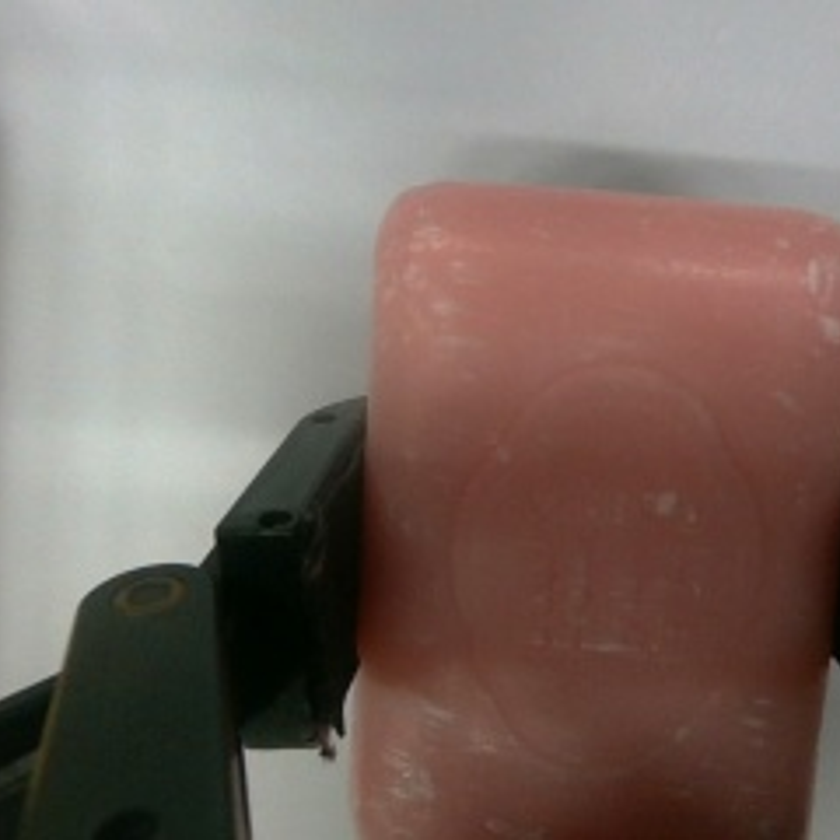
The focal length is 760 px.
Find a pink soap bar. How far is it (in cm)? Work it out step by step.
Position in the image: (617, 351)
Edge pixels: (368, 507), (836, 539)
Apparent size = √((836 - 368)² + (539 - 507)²) = 469 px
Real size ≈ 4.8 cm
Depth = focal length · real size / apparent size = 760 · 4.8 / 469 = 7.8 cm
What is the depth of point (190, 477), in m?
0.13
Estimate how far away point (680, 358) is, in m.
0.07
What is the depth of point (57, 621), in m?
0.13
